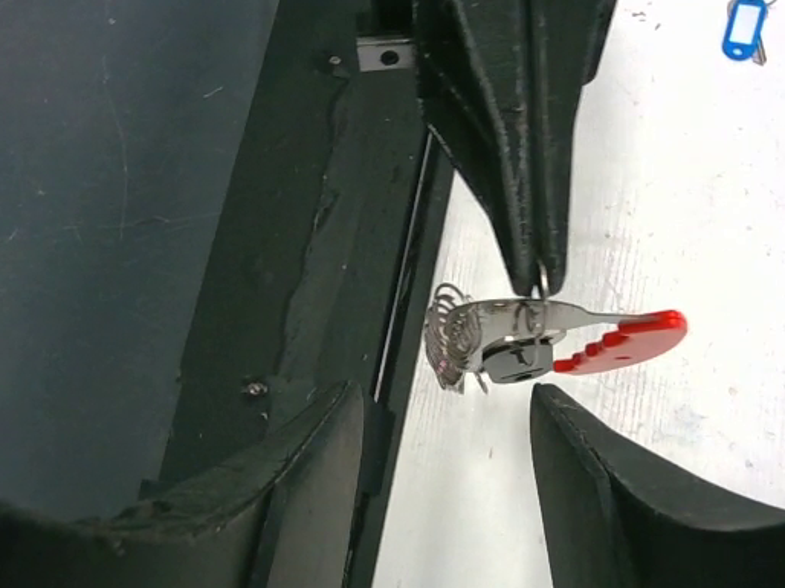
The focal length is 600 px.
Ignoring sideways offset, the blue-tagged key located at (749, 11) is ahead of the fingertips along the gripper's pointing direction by 34.8 centimetres.
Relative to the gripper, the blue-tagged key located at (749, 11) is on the right.
